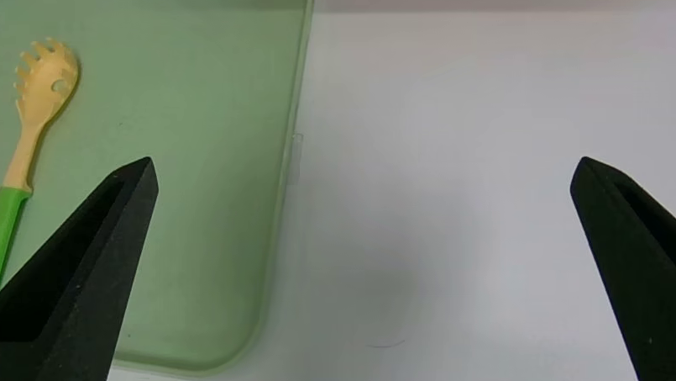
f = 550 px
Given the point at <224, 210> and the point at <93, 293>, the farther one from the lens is the point at <224, 210>.
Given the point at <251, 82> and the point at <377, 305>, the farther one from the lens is the point at <251, 82>.
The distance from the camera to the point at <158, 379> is 28.3 cm.
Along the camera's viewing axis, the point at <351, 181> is 31.1 cm out.
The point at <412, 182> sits 30.6 cm from the camera.
